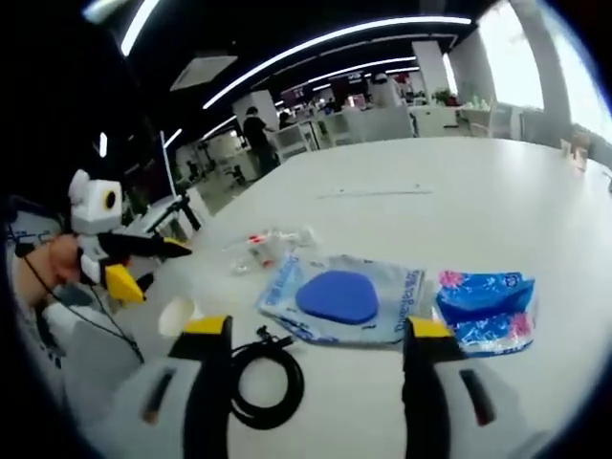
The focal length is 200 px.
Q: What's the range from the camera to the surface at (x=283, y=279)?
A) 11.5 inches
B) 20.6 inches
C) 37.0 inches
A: A
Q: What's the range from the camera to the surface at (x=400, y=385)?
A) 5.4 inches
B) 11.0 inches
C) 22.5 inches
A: A
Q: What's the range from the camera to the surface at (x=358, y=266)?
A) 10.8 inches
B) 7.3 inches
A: A
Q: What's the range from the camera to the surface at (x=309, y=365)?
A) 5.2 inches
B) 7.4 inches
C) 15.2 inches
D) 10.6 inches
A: B
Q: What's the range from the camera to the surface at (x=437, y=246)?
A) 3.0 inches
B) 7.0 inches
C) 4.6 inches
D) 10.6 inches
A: D
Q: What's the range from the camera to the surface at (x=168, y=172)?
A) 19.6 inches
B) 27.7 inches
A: A
